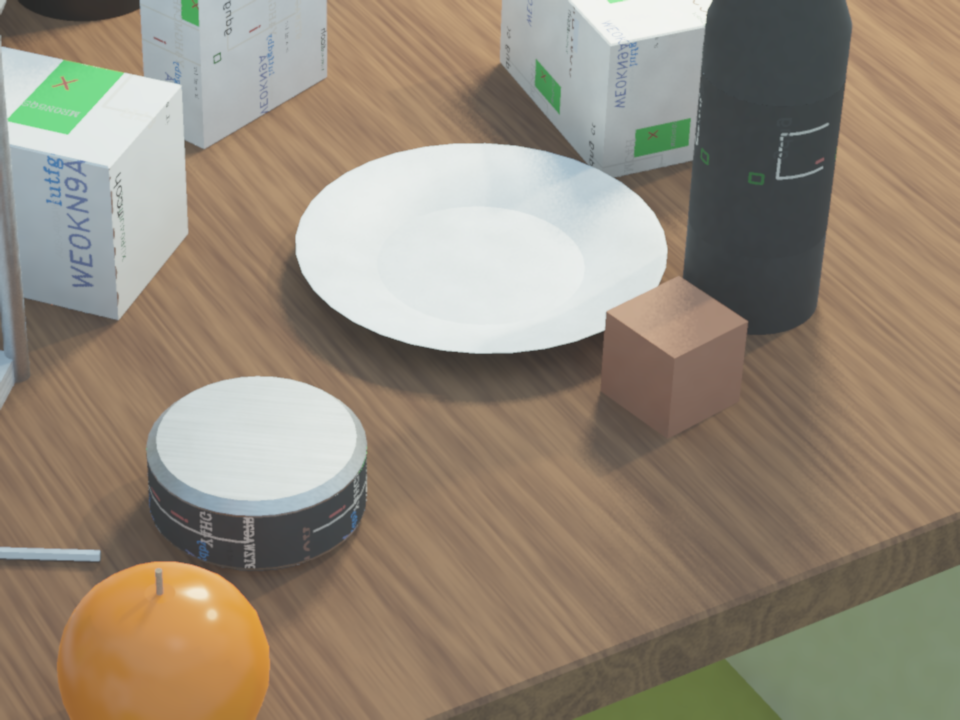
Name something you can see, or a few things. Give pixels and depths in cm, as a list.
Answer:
- block (673, 356): 108.0 cm
- plate (479, 247): 120.4 cm

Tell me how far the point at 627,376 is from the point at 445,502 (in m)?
0.10

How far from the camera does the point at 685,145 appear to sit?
4.155 feet

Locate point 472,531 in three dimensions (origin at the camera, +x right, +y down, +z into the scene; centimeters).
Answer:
(-0.3, 6.7, 105.4)

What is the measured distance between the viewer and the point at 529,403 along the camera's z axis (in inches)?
44.11

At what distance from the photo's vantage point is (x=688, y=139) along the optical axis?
4.151 feet

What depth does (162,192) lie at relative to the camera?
3.848ft

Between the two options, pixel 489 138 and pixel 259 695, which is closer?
pixel 259 695

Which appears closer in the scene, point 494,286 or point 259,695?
point 259,695

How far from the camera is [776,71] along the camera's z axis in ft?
3.56

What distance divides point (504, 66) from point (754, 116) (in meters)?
0.26

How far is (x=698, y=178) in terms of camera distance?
1139mm

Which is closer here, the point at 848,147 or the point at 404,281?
the point at 404,281

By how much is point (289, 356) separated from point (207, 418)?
0.324ft

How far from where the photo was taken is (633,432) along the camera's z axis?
110.7 centimetres

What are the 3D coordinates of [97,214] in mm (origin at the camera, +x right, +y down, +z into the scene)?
(-160, -61, 1128)

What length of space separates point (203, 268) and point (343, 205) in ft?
0.23

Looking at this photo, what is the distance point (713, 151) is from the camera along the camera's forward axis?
112.2 centimetres
